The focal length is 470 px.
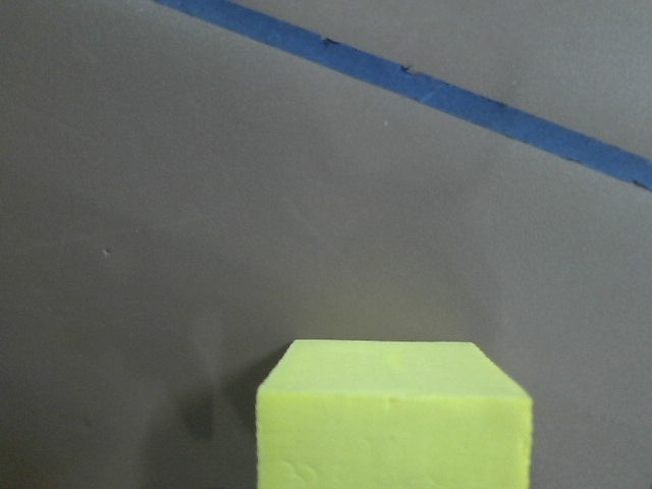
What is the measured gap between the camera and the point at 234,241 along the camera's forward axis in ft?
0.56

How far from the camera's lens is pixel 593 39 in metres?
0.16

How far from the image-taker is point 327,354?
0.480ft

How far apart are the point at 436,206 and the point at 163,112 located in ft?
0.34

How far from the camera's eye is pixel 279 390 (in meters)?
0.11

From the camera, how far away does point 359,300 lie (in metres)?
0.17

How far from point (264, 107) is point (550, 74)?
99mm

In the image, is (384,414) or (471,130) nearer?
(384,414)

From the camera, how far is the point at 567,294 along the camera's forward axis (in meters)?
0.16

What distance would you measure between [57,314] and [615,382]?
0.20m

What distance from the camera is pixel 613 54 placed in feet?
0.52

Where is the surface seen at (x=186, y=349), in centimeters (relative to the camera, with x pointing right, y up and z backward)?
(-5.1, -3.7, -17.2)

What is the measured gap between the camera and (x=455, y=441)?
105mm

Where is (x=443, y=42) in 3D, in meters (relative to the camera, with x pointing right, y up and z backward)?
(0.041, 0.071, -0.164)

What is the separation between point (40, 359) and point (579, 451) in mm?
196

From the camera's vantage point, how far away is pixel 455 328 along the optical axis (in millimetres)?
164

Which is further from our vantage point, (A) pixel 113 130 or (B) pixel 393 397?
(A) pixel 113 130

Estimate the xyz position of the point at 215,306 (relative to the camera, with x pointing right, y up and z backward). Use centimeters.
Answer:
(-4.0, -2.1, -17.1)

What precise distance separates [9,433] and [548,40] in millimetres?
241

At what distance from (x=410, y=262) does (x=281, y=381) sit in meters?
0.07
